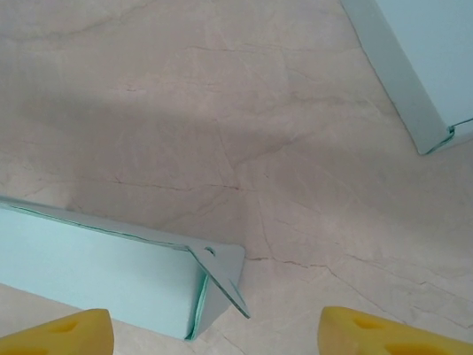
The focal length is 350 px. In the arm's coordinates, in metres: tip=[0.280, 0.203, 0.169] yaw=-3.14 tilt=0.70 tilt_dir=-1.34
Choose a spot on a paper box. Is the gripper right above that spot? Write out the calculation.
Paper box: at (426, 32)
Going straight down, the gripper lands at: (256, 292)
Offset right in the image ≈ 0.112 m
Offset up in the image ≈ 0.155 m
Image right, in the arm's axes = (cos(yaw), sin(yaw)) = (cos(-3.14), sin(-3.14)) = (-1.000, -0.002)
Image up, in the arm's axes = (-sin(yaw), cos(yaw)) = (0.002, -1.000)
Move = offset right * image right + offset up * image up = 0.112 * (-1.000, -0.002) + 0.155 * (0.002, -1.000) = (-0.112, -0.155) m
Target = tip + move = (0.280, 0.203) + (-0.112, -0.155) = (0.168, 0.048) m
Distance to move = sqrt((-0.112)^2 + (-0.155)^2) = 0.191 m
Lined up (within 0.02 m)? 0.191 >= 0.02, so no
